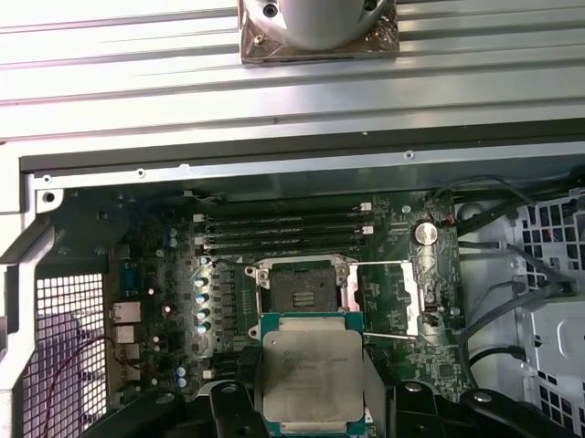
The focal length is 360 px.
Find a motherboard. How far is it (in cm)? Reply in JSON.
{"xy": [206, 266], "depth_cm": 33.0}
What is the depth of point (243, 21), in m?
0.361
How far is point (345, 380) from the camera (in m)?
0.155
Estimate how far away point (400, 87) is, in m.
0.363
